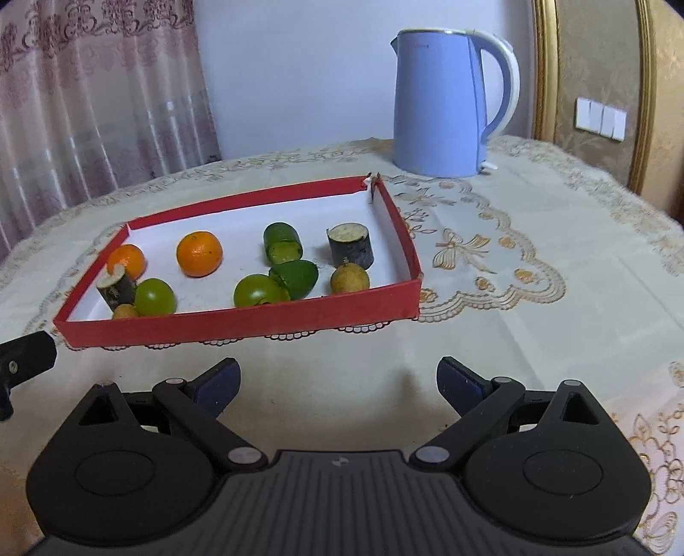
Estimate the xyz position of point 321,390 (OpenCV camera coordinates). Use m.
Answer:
(-0.010, 0.063, 0.182)

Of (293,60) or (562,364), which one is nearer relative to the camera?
(562,364)

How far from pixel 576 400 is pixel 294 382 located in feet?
0.509

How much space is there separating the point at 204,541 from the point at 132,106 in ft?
4.123

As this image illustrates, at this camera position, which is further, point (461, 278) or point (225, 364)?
point (461, 278)

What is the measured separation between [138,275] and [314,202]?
0.210m

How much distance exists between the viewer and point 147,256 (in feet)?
1.057

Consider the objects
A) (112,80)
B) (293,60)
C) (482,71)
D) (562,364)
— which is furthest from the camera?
(293,60)

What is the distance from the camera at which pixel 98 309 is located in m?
0.257

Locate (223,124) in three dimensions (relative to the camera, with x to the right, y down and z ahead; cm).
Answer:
(-48.6, -67.3, 116.7)

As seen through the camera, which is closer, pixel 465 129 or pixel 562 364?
pixel 562 364

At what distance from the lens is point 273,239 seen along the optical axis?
0.264 metres

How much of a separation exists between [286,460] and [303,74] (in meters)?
1.199

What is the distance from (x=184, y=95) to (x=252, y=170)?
2.985ft

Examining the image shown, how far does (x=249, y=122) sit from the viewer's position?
113.1cm

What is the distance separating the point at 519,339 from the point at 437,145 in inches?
12.83

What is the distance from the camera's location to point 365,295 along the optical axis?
19.8 cm

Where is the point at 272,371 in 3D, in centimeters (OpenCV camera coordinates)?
(-4.2, 5.5, 19.6)

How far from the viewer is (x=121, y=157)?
0.830m

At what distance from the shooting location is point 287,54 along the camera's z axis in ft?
3.017

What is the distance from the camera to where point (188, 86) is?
40.72 inches

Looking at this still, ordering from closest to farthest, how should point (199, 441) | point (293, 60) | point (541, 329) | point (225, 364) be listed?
1. point (199, 441)
2. point (225, 364)
3. point (541, 329)
4. point (293, 60)

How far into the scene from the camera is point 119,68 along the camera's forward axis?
2.292ft
